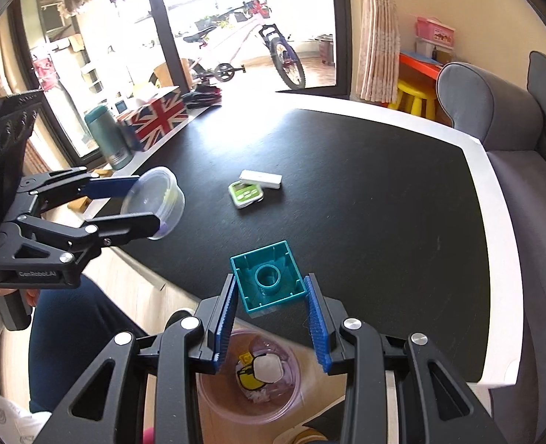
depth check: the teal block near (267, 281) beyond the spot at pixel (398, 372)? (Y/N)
Y
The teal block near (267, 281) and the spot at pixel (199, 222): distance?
I get 20.8cm.
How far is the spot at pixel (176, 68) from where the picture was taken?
The camera is 105.6cm from the spot at pixel (176, 68).
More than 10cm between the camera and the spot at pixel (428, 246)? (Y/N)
Y
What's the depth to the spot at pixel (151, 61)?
I'd say 205.4cm.
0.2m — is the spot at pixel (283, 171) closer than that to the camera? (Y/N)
N
